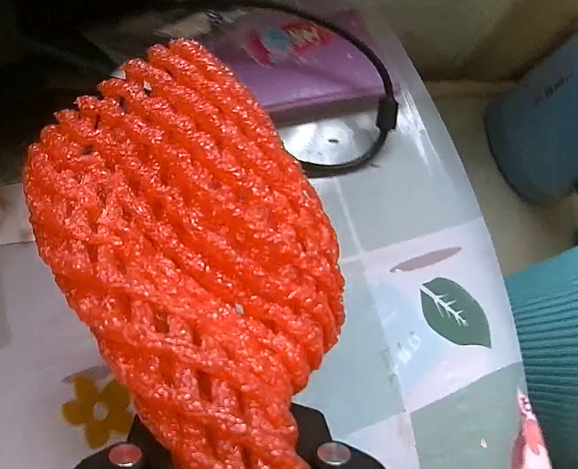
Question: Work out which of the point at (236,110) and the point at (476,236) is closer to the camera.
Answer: the point at (236,110)

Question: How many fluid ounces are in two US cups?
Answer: There are 16 US fluid ounces in two US cups.

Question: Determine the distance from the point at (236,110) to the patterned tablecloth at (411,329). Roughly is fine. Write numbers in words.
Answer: one hundred ninety-five millimetres

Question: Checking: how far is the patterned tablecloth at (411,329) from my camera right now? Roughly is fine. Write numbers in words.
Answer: two hundred forty-nine millimetres

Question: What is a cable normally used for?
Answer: A cable is normally used to carry power or data between devices.

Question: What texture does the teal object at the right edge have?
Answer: It has a ribbed texture with parallel ridges.

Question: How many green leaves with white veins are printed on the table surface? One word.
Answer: One.

